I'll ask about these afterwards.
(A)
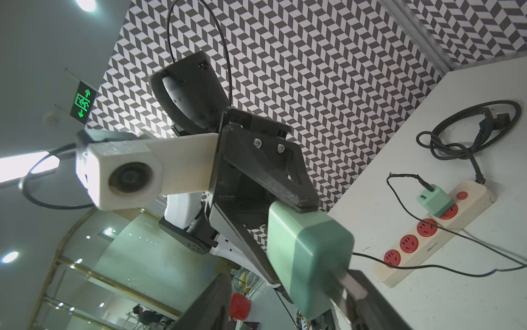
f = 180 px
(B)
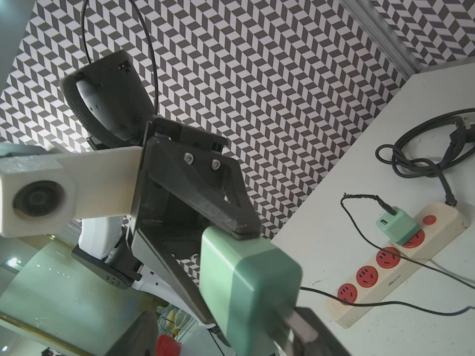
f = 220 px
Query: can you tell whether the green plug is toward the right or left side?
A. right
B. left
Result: A. right
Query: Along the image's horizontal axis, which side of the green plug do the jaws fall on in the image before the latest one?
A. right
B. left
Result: B. left
